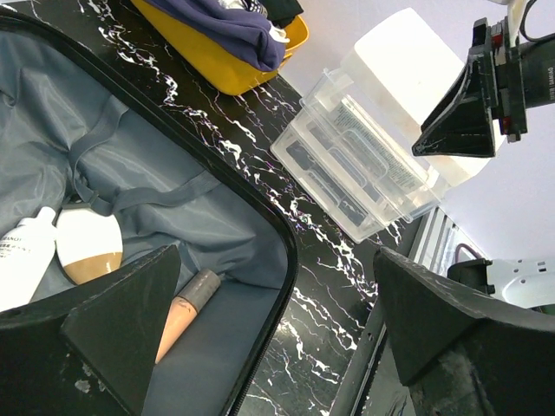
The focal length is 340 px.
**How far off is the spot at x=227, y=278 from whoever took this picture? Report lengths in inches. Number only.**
16.6

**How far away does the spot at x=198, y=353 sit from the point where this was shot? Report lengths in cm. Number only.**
33.6

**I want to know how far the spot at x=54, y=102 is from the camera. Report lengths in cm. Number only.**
36.8

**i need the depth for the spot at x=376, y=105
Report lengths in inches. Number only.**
18.1

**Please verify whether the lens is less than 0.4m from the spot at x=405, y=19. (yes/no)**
No.

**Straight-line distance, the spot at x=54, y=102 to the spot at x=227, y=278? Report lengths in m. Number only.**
0.279

